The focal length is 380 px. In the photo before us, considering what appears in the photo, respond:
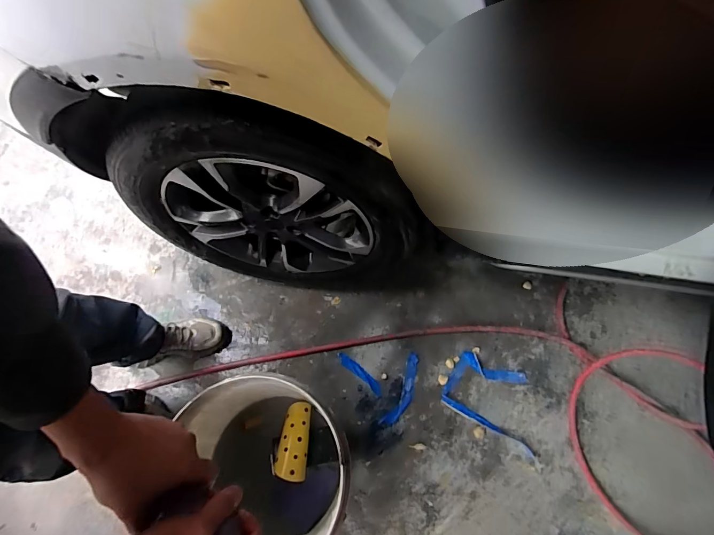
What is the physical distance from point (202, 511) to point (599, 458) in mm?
914

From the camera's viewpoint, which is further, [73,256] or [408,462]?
[73,256]

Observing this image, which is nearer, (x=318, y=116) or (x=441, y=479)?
(x=318, y=116)

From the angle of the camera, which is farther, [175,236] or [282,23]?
[175,236]

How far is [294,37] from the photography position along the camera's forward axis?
1.145ft

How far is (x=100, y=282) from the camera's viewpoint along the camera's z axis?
3.504 ft

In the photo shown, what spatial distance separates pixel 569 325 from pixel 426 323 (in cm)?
37.8

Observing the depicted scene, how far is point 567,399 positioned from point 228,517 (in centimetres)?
86.9

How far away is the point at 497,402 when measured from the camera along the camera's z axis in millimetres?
938

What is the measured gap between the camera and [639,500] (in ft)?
2.715

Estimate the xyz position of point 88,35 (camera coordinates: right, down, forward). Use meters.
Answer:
(-0.268, -0.232, 0.378)

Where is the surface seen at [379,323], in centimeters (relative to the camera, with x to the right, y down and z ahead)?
(6.1, 15.0, 102.1)

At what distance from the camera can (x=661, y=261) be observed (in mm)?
720

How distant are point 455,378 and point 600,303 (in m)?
0.461

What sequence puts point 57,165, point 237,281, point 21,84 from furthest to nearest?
1. point 57,165
2. point 237,281
3. point 21,84

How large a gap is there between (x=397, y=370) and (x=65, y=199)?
109.9 cm

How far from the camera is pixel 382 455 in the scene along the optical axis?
893mm

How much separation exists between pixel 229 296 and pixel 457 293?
634 mm

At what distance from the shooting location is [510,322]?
39.96 inches

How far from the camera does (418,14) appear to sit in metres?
0.462

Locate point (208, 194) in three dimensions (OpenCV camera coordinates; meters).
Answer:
(-0.272, -0.134, 0.695)

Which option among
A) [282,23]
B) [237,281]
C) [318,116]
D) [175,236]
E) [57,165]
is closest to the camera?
[282,23]

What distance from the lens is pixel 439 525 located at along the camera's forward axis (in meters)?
0.834
